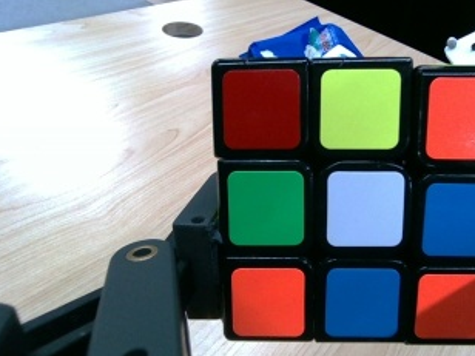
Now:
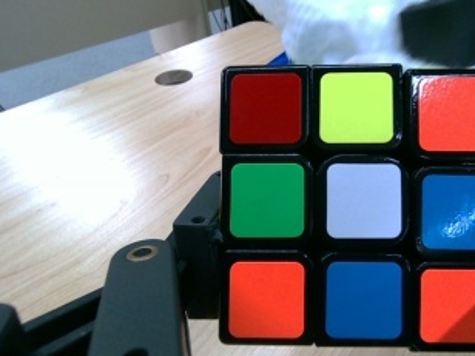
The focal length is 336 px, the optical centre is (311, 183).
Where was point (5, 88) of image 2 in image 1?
out of view
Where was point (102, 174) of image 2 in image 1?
[106, 120]
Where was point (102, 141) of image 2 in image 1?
[105, 84]
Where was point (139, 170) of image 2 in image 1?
[146, 121]
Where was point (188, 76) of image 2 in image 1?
[198, 31]
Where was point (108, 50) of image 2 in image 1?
out of view
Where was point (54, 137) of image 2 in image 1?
[51, 72]
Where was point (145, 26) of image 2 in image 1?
out of view
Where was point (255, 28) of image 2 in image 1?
out of view
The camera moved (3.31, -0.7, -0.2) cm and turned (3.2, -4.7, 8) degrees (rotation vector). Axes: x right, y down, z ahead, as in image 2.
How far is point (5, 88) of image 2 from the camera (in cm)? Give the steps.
In image 1: out of view, so can't triangulate
Estimated depth ~ 147.5 cm
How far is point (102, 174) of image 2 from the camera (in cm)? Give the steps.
In image 1: (106, 120)
Lens distortion: small
Without the rotation = (106, 120) rotated by (-3.2, 4.7, -8) degrees = (138, 167)
Disparity in x = 138 - 102 = 36 px
Pixels from centre = 138 - 311 = -173 px
Depth = (focal length * move right - pixels from centre * move ahead) / disparity = (336 * 3.31 - (-173) * (-0.2)) / 36 = (1112.16 - 34.6) / 36 = 1077.56 / 36 = 29.9 cm
